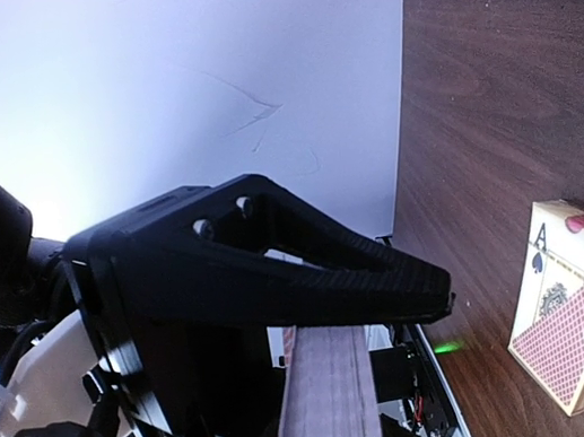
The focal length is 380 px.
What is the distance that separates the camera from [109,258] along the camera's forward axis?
0.088 meters

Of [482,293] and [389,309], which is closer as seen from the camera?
[389,309]

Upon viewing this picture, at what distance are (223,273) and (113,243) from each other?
0.099 feet

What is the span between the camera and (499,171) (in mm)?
228

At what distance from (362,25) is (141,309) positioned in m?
0.410

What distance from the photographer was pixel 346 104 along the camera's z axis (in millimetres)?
447

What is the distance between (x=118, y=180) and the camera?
507 mm

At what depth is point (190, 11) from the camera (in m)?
0.397

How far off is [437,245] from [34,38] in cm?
54.8

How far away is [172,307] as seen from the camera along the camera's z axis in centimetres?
8.8

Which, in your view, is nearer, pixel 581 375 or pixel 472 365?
pixel 581 375

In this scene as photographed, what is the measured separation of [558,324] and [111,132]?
519mm

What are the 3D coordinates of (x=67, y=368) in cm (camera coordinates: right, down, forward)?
(-7.9, 5.0, 11.0)

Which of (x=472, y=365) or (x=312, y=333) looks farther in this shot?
(x=472, y=365)

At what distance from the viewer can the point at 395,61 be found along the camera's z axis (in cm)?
41.4

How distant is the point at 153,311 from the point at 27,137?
1.750ft

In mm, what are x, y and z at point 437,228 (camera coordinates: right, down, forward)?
(138, 9, 345)

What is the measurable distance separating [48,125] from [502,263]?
56.0 cm

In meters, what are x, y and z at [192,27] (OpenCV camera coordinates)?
(-0.120, -0.226, 0.407)

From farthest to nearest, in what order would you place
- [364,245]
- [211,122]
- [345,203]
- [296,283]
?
[345,203] > [211,122] > [364,245] > [296,283]

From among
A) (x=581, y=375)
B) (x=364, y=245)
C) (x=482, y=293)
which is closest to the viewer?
(x=364, y=245)

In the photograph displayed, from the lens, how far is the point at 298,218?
0.389ft

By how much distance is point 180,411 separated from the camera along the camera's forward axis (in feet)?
0.354
